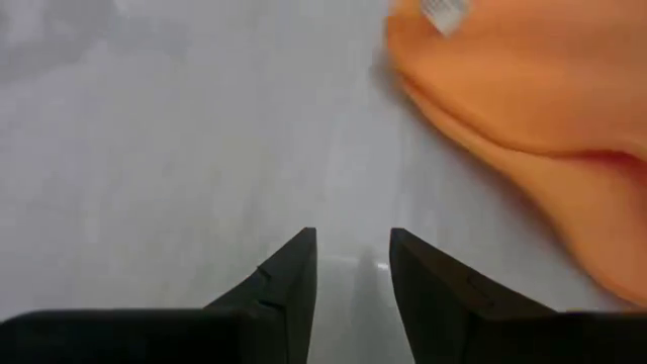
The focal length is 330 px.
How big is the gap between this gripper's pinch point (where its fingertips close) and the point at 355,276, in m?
0.028

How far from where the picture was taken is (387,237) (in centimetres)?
13.7

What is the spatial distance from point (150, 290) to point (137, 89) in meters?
0.093

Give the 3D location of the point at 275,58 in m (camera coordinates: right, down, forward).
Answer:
(-0.025, -0.063, 0.164)

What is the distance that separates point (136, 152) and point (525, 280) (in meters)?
0.173

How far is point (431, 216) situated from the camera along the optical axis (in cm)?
14.0

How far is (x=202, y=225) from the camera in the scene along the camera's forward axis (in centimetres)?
13.3

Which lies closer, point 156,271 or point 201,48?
point 156,271

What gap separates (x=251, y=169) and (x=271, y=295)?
0.088 meters

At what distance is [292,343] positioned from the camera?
0.064 metres

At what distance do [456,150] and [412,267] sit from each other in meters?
0.088

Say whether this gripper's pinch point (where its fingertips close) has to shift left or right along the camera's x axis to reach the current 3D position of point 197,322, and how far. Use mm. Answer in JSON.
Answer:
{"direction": "left", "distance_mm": 24}

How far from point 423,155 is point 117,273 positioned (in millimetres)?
136

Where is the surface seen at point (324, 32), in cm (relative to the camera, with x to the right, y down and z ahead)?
(0.0, -7.9, 17.1)

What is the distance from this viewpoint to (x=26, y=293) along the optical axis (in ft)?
0.395

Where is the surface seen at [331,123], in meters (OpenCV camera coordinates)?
(0.003, -0.028, 0.153)

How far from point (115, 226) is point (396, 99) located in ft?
0.447

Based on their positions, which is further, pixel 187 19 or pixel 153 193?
pixel 187 19

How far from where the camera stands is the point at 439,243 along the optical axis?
13.6 centimetres

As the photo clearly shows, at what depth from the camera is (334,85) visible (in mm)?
160

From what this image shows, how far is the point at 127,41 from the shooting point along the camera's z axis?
16.2cm

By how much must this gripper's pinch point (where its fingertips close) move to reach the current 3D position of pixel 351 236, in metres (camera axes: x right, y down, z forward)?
(0.001, 0.003, 0.027)

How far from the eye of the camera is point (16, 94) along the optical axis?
14.8 cm

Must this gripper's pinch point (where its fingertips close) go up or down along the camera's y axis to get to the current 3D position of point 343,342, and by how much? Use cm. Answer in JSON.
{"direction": "down", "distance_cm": 4.0}
